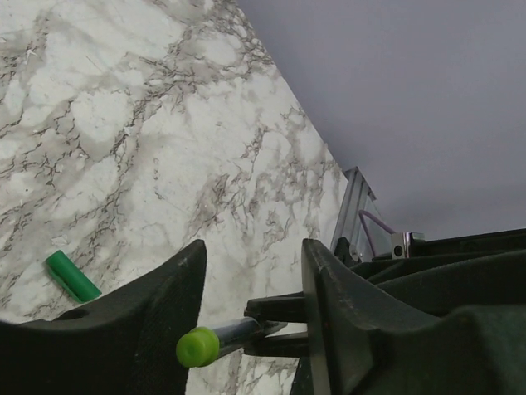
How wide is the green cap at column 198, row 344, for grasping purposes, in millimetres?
12 millimetres
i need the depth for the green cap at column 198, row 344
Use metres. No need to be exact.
0.10 metres
